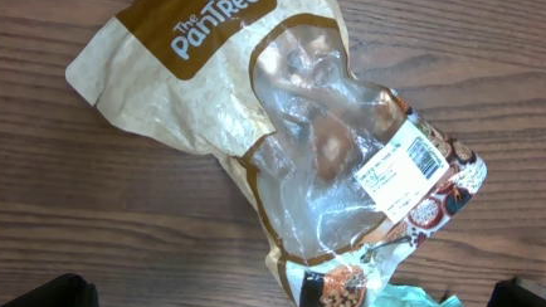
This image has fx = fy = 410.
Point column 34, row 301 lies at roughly 7.9 cm from the camera.
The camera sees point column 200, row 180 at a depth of 25.3 cm.
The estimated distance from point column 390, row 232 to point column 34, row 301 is 19.3 cm.
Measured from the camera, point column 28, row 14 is 23.3 cm away.
